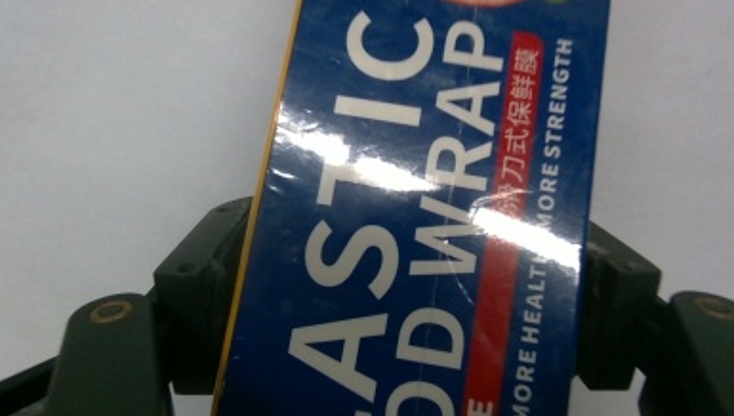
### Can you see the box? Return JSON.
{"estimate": true}

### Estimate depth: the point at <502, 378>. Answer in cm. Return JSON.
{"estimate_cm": 5}

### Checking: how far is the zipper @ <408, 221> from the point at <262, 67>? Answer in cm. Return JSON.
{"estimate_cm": null}

